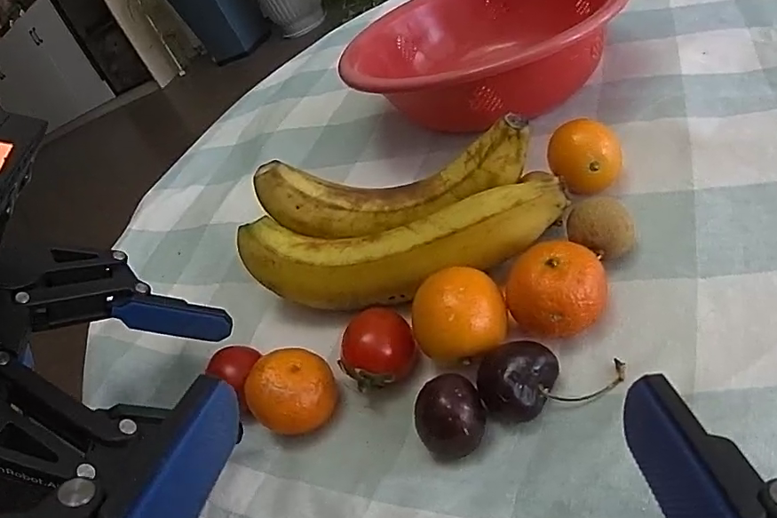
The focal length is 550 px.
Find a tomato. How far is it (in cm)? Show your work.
Pixel: (379, 347)
Edges: (378, 307), (378, 386)
Apparent size = 386 − 307 = 79 px
Actual size ≈ 3.2 cm
Distance from the camera = focal length × actual size / apparent size = 550 × 3.2 / 79 = 22.3 cm
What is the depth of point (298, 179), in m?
0.265
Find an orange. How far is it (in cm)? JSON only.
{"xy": [290, 387], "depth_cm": 20.7}
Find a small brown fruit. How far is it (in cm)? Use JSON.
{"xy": [601, 223], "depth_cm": 21.5}
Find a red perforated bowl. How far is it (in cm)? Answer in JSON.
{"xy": [512, 19], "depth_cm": 39.9}
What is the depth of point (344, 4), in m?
2.246
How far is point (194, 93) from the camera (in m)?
2.496
